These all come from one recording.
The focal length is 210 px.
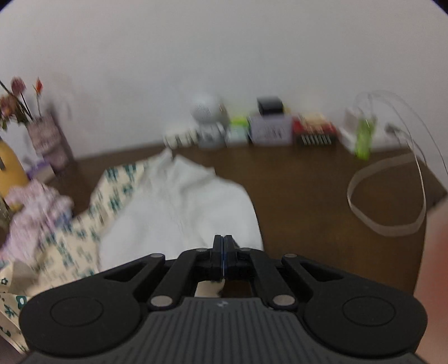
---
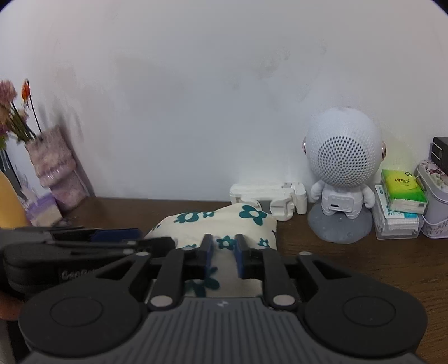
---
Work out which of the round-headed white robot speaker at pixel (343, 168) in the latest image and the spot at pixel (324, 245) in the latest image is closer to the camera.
round-headed white robot speaker at pixel (343, 168) in the latest image
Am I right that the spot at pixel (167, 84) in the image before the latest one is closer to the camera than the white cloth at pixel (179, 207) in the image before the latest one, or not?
no
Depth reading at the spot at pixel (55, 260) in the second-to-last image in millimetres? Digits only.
281
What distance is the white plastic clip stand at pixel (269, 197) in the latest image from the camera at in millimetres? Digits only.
258
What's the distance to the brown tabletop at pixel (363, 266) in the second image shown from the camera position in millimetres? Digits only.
162
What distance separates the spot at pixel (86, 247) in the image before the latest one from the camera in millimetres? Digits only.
301
